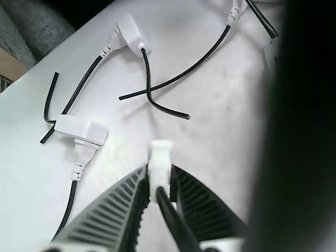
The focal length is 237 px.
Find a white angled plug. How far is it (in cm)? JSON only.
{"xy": [128, 34], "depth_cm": 24.6}
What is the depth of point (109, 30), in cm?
29.6
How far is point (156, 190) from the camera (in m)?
0.115
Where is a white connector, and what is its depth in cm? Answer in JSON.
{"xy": [160, 160], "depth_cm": 12.8}
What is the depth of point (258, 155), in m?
0.174
